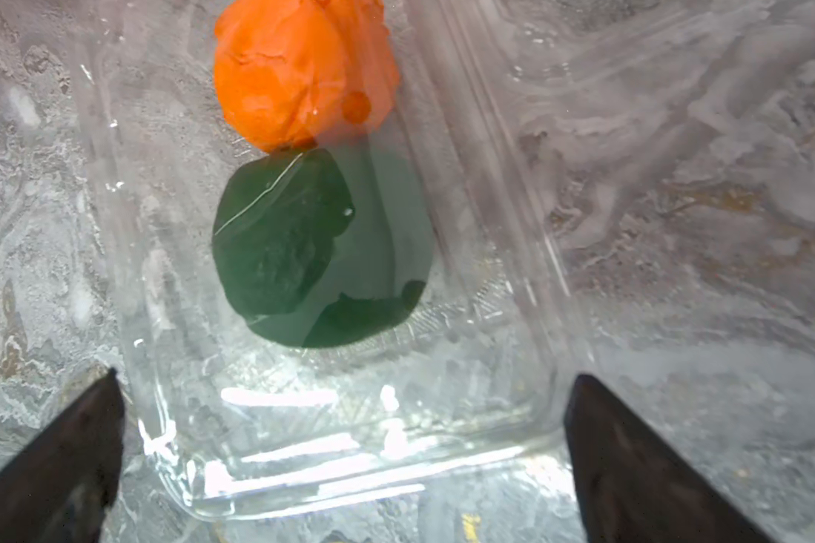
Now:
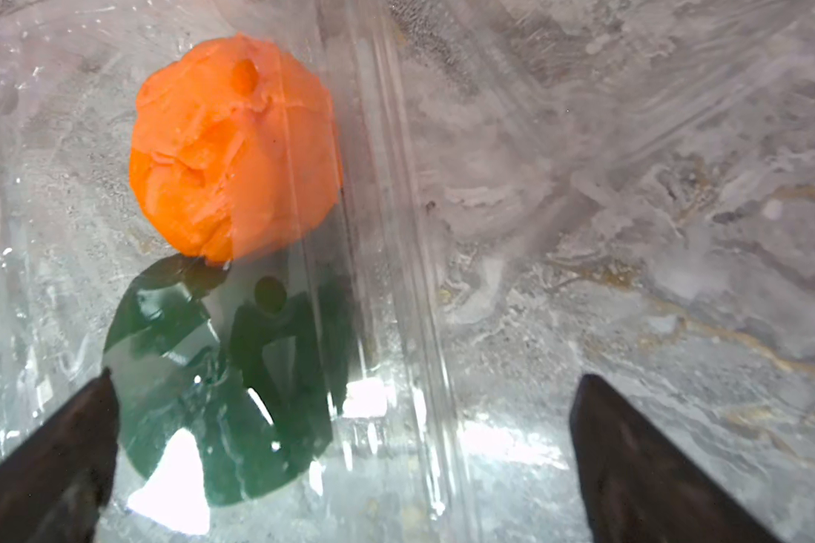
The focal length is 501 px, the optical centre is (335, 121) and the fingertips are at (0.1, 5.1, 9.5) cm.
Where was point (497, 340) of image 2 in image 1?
[609, 263]
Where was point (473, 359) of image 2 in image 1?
[583, 282]
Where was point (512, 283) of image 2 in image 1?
[626, 208]
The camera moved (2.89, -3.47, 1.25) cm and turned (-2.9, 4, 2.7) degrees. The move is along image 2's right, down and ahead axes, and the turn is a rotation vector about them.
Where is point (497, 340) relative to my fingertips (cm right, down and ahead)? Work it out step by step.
Match in image 1: (609, 263)
Lens distortion: small
Corrected for the turn = (609, 263) rotated by (2.9, -4, -2.7) degrees = (568, 220)
Disparity in y = 220 − 340 = -120 px
Pixels from centre = 220 − 121 = 99 px
Depth = (focal length × move down − pixels from centre × move ahead) / disparity = (501 × (-3.47) − 99 × 1.25) / (-120) = (-1738.47 − 123.75) / (-120) = -1862.22 / (-120) = 15.5 cm
Right of the camera ≈ 5.0 cm
Down from the camera ≈ 6.3 cm
From the fingertips = (right, down, depth) − fingertips = (5.0, 6.3, 15.5) − (0.1, 5.1, 9.5) = (4.9, 1.2, 6.0) cm
Between the fingers? no
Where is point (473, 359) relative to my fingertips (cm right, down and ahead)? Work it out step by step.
Match in image 1: (583, 282)
Lens distortion: small
Corrected for the turn = (583, 282) rotated by (2.9, -4, -2.7) degrees = (544, 239)
Disparity in y = 239 − 359 = -120 px
Pixels from centre = 239 − 121 = 118 px
Depth = (focal length × move down − pixels from centre × move ahead) / disparity = (501 × (-3.47) − 118 × 1.25) / (-120) = (-1738.47 − 147.5) / (-120) = -1885.97 / (-120) = 15.7 cm
Right of the camera ≈ 4.4 cm
Down from the camera ≈ 7.0 cm
From the fingertips = (right, down, depth) − fingertips = (4.4, 7.0, 15.7) − (0.1, 5.1, 9.5) = (4.3, 1.9, 6.2) cm
Between the fingers? no
